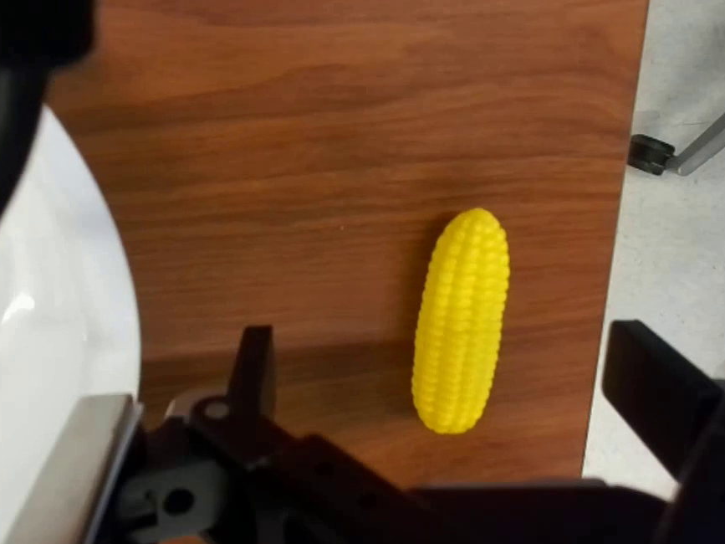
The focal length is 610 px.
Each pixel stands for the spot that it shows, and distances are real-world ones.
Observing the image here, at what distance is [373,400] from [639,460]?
1.229 meters

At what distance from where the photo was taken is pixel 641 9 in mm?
216

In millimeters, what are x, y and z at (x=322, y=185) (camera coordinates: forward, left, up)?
(220, 15, 31)

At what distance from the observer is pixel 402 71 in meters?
0.210

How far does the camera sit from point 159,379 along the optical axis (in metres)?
0.238

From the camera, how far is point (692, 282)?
3.905 ft

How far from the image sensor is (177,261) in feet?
0.728

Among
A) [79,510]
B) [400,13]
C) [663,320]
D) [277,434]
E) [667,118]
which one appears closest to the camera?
[79,510]

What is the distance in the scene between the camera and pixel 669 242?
1.150 metres

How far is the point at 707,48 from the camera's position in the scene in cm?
102.3

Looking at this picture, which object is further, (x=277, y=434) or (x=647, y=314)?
(x=647, y=314)

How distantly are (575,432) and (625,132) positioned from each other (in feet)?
0.439

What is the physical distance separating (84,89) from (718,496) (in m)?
0.199

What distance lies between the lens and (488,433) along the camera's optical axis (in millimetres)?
274

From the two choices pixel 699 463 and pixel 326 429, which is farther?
pixel 326 429

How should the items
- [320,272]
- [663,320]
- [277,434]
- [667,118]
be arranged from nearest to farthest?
[277,434]
[320,272]
[667,118]
[663,320]

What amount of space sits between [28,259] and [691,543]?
199 mm

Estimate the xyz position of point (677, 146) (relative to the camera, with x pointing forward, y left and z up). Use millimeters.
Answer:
(1074, -538, 215)

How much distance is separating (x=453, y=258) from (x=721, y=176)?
3.612 feet

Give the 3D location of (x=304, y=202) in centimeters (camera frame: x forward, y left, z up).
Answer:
(22.1, 2.1, 2.5)

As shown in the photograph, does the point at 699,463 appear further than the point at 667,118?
No

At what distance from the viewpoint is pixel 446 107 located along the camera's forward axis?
21.7 cm

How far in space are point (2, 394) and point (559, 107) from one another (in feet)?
0.724
